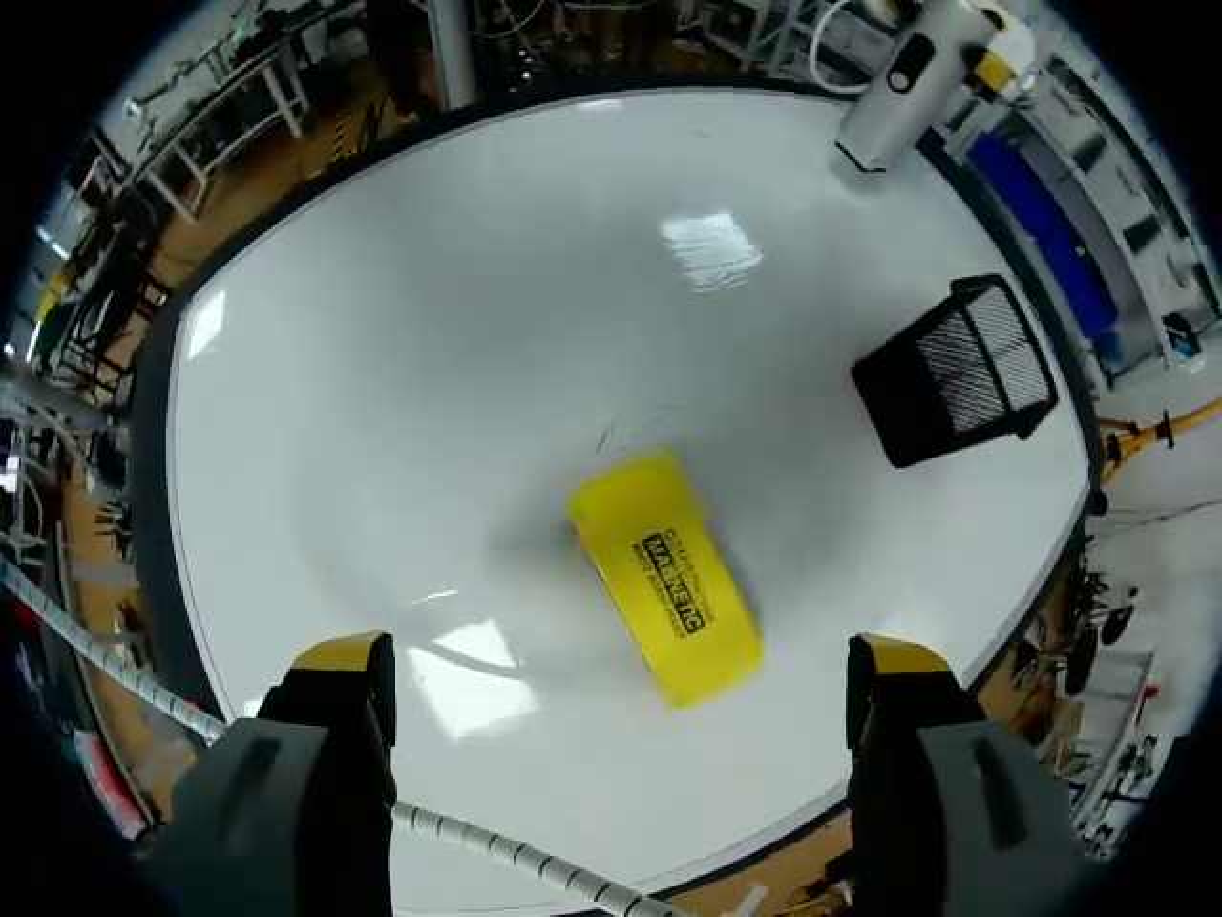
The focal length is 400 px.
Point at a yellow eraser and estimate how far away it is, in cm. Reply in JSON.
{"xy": [638, 516], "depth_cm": 16.5}
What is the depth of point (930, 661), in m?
0.063
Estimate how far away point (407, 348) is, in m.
0.199
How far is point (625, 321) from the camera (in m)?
0.208
